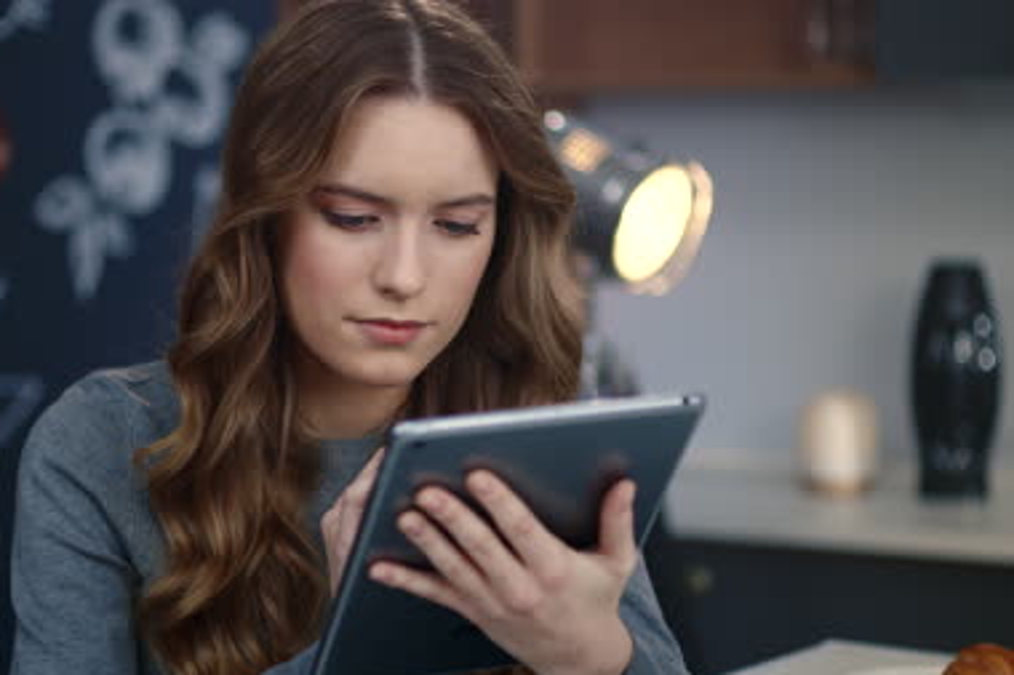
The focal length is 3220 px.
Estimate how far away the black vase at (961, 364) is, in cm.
445.2
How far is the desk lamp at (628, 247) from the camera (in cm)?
353.5
